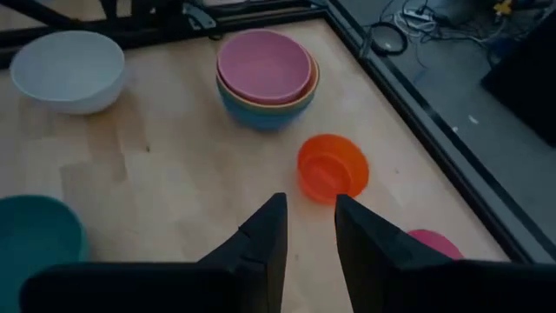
<question>What's the depth of the pink bowl located at (x=263, y=60) in this frame?</question>
<answer>~47.4 cm.</answer>
<question>How wide is the pink bowl located at (x=263, y=60), so I know how far to open the claw?</question>
<answer>~14.1 cm.</answer>
<question>Could you work out the distance between the pink bowl located at (x=263, y=60) and the orange bowl located at (x=333, y=165)?</question>
<answer>~21.5 cm.</answer>
<question>Looking at this photo, what's the depth of the blue bowl located at (x=259, y=121)?</question>
<answer>~45.4 cm.</answer>
